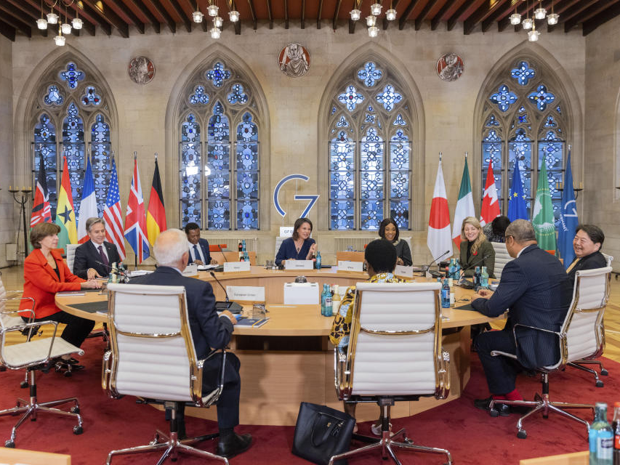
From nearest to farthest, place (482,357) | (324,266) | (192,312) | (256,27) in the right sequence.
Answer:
(192,312) → (482,357) → (324,266) → (256,27)

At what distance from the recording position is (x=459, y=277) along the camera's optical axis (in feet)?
15.4

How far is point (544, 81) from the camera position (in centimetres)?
1000

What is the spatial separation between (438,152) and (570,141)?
2.60 m

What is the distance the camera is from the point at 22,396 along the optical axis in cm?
360

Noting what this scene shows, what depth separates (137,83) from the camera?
9710 millimetres

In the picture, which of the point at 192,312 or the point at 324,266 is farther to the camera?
the point at 324,266

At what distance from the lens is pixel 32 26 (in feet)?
30.3

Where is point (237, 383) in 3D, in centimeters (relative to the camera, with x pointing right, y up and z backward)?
(-39, -81, -273)

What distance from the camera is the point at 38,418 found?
322 centimetres

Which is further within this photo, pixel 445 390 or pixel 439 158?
pixel 439 158

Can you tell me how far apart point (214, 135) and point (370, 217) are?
3.52 meters

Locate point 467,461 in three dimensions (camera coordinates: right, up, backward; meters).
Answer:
(0.83, -1.21, -2.72)

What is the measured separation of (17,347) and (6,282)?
19.3ft

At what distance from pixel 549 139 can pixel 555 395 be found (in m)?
7.62

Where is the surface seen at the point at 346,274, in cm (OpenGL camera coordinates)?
(35, -40, -490)

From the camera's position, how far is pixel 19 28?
30.9 ft

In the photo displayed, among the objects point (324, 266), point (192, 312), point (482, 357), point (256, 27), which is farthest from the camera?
point (256, 27)

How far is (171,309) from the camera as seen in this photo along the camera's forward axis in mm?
2319

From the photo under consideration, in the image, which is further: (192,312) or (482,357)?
(482,357)

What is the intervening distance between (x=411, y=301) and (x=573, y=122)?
9.08 metres

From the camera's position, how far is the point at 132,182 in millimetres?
8785

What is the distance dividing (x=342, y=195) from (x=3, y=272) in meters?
6.58
